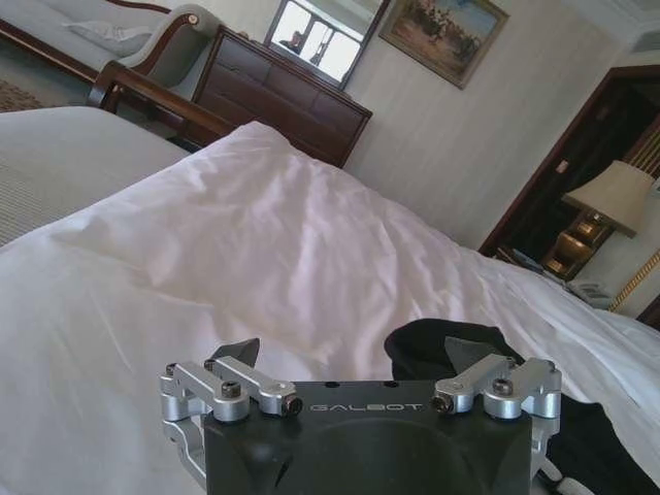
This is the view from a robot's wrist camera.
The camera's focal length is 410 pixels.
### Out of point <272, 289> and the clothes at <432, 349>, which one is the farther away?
point <272, 289>

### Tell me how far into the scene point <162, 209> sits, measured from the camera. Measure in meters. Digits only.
0.47

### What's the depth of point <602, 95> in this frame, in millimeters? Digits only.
3093

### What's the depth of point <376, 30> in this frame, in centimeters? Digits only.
300

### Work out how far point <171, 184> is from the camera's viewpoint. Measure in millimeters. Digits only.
569

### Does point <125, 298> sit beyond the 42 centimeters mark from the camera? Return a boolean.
false

